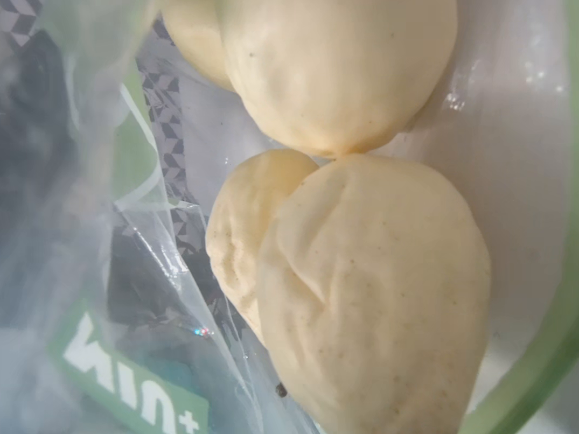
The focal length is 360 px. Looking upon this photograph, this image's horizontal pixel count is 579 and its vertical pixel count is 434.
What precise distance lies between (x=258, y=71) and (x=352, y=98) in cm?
2.5

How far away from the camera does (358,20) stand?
80mm

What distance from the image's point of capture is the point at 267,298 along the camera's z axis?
85 mm

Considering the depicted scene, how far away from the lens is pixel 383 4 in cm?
7.9

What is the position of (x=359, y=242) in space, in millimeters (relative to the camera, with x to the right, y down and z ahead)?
(16, 5, 77)

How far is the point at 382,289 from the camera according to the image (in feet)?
0.241

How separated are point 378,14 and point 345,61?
1.1 cm

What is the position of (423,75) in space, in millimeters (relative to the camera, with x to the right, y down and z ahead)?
(33, -31, 88)

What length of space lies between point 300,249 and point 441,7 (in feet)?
0.194

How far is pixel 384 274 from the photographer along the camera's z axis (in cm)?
7.4

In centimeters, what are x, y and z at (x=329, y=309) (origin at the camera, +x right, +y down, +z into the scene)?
(0.9, 1.9, 7.6)

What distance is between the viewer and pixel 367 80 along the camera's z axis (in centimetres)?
8.6

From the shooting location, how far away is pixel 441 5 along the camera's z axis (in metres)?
0.082

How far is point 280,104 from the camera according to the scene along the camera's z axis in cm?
9.8

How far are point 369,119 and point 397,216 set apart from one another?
2.7 centimetres

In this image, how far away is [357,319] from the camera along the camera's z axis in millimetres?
73
